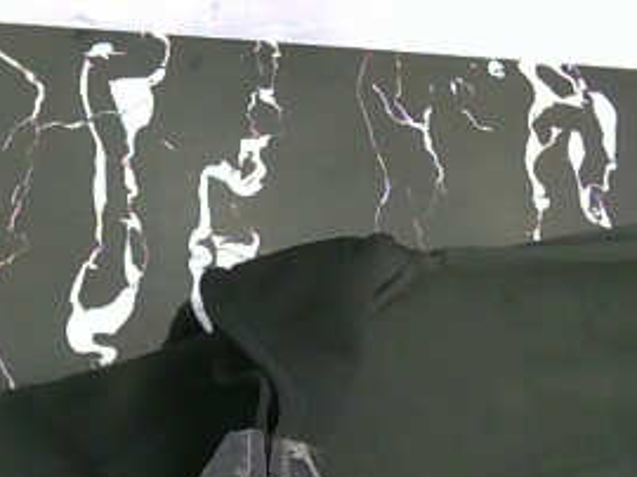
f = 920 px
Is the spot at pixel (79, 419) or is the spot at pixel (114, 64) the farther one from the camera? the spot at pixel (114, 64)
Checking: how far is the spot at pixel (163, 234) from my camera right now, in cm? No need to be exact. approximately 30 centimetres
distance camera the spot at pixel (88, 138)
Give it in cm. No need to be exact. approximately 30 centimetres
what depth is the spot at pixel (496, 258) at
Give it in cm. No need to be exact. approximately 33 centimetres
